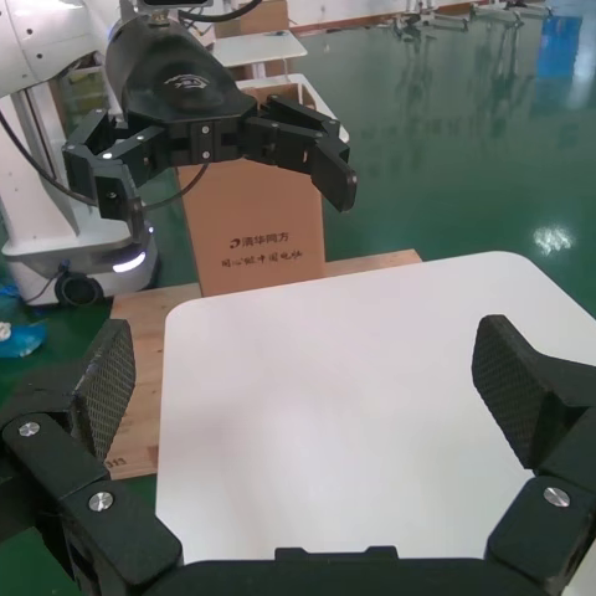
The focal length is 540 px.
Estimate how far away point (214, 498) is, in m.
0.489
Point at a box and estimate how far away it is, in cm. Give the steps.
Position in the image: (253, 204)
Endpoints: (190, 233), (321, 212)
Size in the image = √((321 - 190)² + (233 - 212)²) = 133 px
True size ≈ 31.7 cm
Depth = focal length × true size / size in the image = 540 × 31.7 / 133 = 128.7 cm
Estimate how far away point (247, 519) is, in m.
0.471
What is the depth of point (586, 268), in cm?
173.5
